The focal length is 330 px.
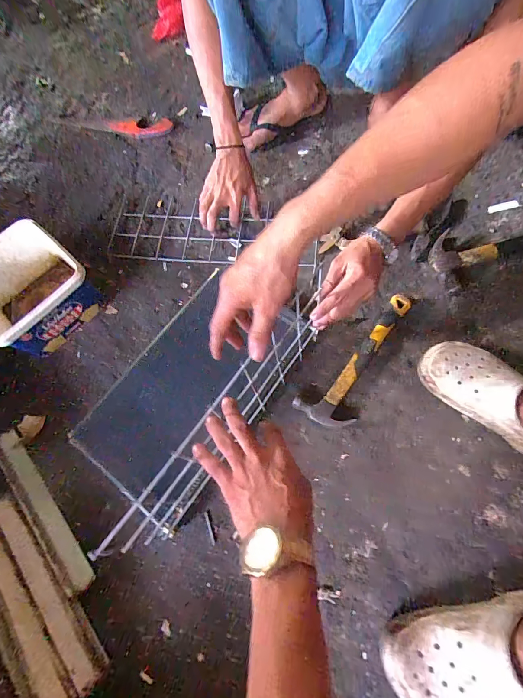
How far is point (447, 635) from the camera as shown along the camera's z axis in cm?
41.3

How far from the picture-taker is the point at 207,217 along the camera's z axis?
64.8 cm

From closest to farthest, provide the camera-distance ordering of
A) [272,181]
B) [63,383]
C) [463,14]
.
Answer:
1. [463,14]
2. [63,383]
3. [272,181]

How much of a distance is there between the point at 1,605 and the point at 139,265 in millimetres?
576

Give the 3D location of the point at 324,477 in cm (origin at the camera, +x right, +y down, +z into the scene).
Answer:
(10.1, 20.4, 53.5)

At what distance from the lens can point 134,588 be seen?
49.7cm

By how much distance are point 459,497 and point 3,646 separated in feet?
2.133

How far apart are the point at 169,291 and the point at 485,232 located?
645mm

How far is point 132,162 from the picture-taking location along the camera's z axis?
75.3 cm

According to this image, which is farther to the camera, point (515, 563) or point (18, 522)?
point (18, 522)

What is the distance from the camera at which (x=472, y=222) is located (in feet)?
2.192

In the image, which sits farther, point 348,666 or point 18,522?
point 18,522

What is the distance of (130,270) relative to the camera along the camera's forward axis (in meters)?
0.682

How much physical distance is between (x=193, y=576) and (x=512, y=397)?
0.536m

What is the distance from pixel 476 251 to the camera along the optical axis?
0.615 metres

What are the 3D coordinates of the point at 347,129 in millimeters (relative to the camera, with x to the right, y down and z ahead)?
(205, -520, 776)

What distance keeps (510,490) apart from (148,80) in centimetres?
112.2

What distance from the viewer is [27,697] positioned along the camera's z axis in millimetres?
412

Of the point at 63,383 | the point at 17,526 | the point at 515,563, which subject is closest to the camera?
the point at 515,563

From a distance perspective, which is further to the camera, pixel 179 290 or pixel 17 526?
pixel 179 290

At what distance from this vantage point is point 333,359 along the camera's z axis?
0.590 m

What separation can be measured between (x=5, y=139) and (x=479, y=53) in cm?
96.2

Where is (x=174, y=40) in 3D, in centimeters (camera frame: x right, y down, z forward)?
(-21.0, -74.5, 78.6)
